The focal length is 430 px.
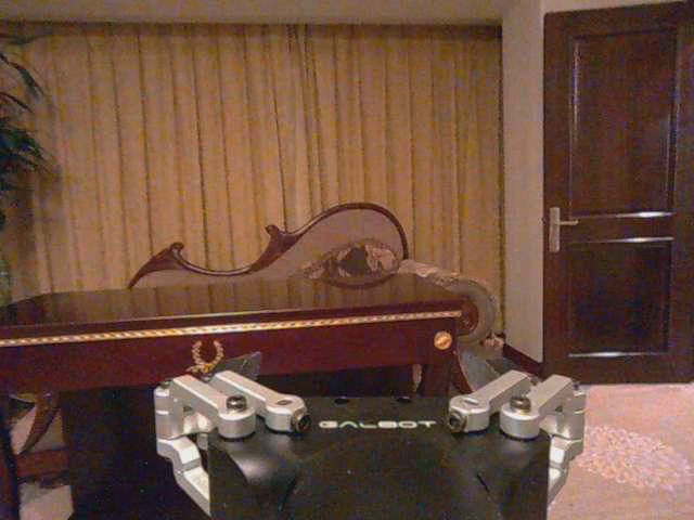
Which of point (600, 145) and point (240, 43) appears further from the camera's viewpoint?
point (240, 43)

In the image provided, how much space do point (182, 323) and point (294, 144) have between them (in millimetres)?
2292

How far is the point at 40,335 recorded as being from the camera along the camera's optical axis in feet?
2.96

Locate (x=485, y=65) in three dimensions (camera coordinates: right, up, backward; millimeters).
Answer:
(1061, 1470, -3130)

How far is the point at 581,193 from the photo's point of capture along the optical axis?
2282 millimetres

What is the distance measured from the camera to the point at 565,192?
7.520ft

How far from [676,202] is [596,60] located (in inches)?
33.84

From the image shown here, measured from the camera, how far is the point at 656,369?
234.1 centimetres

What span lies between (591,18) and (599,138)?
1.977 ft

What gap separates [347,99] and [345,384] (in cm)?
227.4

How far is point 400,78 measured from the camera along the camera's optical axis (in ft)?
10.06

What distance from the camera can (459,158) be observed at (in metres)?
3.17

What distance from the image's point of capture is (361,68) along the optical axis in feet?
9.93

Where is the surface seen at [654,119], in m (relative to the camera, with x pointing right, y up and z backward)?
(1.635, 0.752, -2.202)

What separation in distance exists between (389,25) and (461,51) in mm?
561

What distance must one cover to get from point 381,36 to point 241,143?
1.27m

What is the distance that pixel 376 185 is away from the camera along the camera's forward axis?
10.244ft

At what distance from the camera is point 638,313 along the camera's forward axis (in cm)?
233.0

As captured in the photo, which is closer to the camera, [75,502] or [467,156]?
[75,502]

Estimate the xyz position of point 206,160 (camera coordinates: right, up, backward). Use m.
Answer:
(-0.946, 0.713, -2.948)

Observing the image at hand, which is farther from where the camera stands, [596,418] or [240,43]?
[240,43]

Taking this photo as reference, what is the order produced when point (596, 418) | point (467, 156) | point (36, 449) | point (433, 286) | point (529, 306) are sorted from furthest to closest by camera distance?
point (467, 156), point (529, 306), point (596, 418), point (36, 449), point (433, 286)

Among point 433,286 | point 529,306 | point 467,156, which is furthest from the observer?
point 467,156
